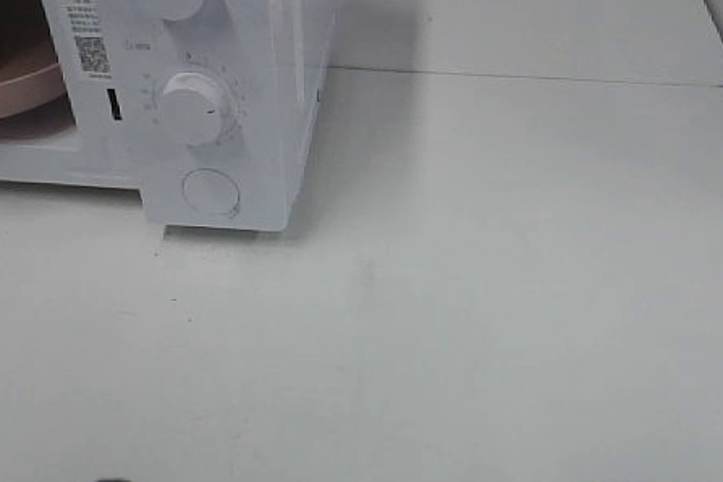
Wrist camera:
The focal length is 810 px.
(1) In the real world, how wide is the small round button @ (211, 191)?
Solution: About 3.4 centimetres
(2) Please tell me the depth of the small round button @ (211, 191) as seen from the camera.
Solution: About 49.5 centimetres
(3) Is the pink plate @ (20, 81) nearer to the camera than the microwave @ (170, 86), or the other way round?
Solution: The microwave
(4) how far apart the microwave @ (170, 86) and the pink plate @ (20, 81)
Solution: About 13.6 centimetres
